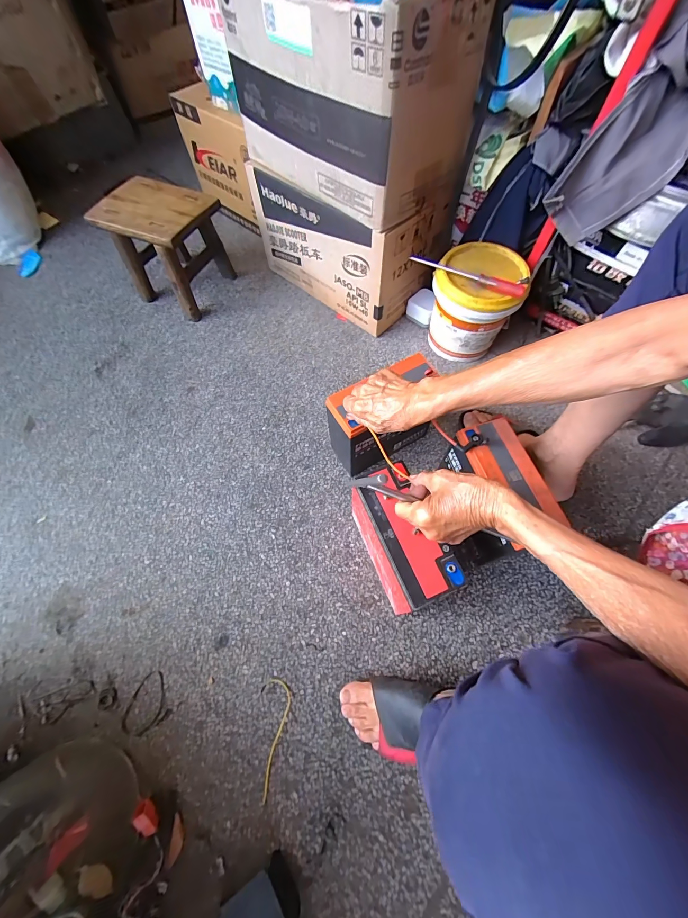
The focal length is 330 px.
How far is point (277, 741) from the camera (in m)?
0.45
